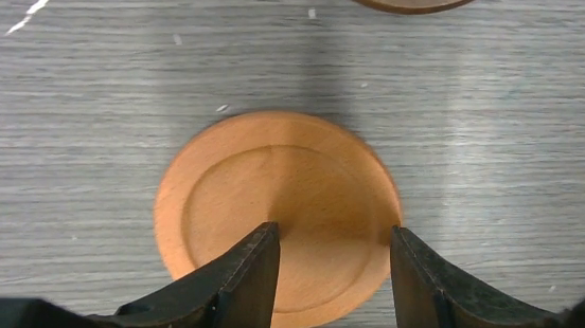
Align with the orange-brown coaster at x=295, y=170: left or right?
left
